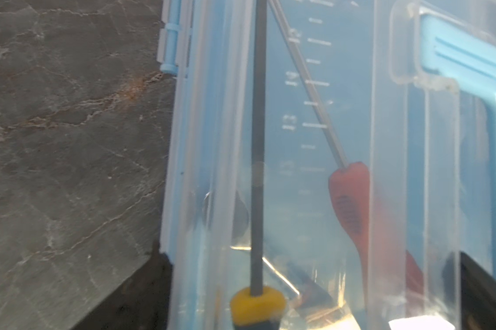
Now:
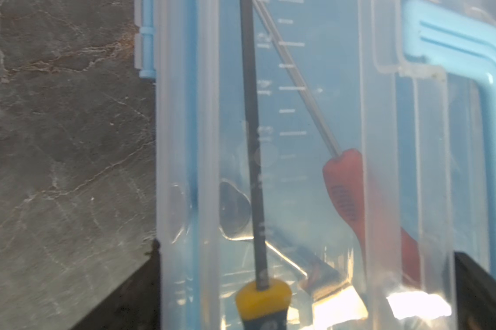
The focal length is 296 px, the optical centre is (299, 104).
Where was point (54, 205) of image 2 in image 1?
[49, 266]
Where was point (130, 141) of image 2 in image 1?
[128, 194]
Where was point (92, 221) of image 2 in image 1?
[89, 281]
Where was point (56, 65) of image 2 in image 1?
[52, 120]
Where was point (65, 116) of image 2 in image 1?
[61, 172]
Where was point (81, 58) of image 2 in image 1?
[79, 111]
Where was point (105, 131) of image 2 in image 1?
[103, 186]
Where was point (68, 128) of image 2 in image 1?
[64, 185]
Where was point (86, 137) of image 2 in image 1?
[83, 193]
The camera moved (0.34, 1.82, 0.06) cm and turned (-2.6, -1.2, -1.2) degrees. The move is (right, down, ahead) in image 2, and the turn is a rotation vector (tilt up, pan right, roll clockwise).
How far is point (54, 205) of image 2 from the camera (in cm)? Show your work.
Match in image 1: (49, 266)
Lens distortion: small, but non-square pixels can throw off triangulation
Depth by eye ≈ 15.7 cm
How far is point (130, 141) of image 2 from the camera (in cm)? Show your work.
Match in image 1: (128, 194)
Lens distortion: small, but non-square pixels can throw off triangulation
Depth by eye ≈ 17.0 cm
